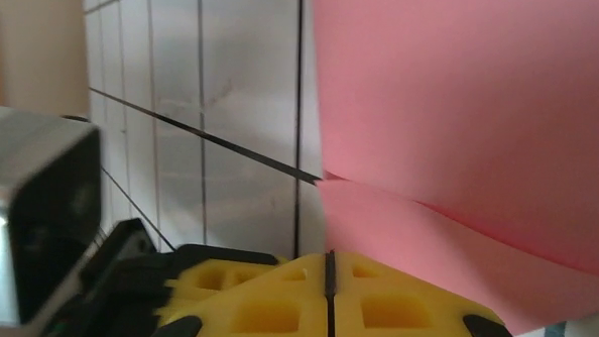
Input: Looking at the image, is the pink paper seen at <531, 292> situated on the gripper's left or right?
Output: right
